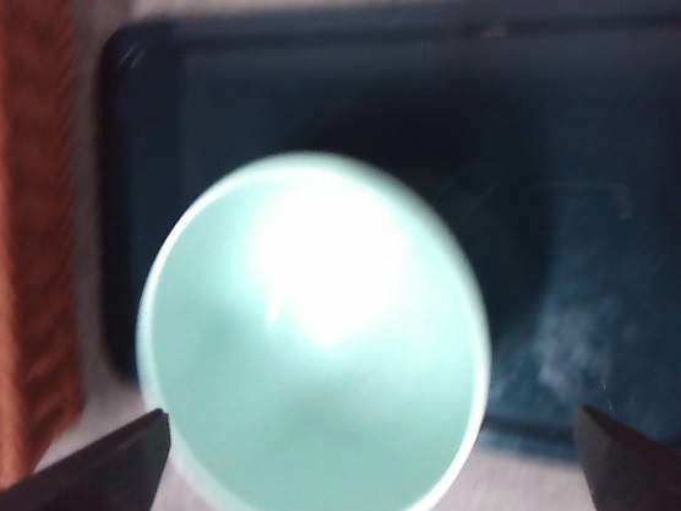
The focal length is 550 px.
**How far apart sideways are the gripper tips and the basket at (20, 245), and in what direction, in cm? No need to be exact. Reply in plain English.**
That's 14cm left.

**What's the left-right separation from the fingertips to the tray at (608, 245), in cm? No need to be exact. Reply in plain English.**
Best guess: 8cm right.

**In order to align with the bowl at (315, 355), should the arm translate left or right? Reply in plain English.**
Looks like left.

**How far above or below the gripper's pointing line does the basket sit in the in-hand camera, in cm? No need to be exact. Reply in plain English.**
You need 1cm up.

**Given the wrist camera frame, should the end effector be moved up or down to point directly at the tray? Reply in plain English.**
Shift up, then it points at the tray.

